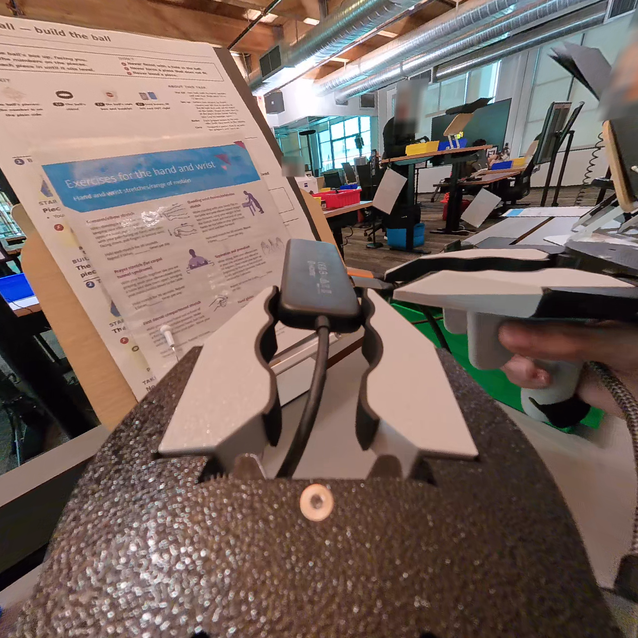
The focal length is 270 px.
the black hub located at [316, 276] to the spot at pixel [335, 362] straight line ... 352 mm
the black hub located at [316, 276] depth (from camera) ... 147 mm
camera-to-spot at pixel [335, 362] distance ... 483 mm
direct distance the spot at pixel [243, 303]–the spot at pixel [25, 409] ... 1671 mm
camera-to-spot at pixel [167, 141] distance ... 315 mm
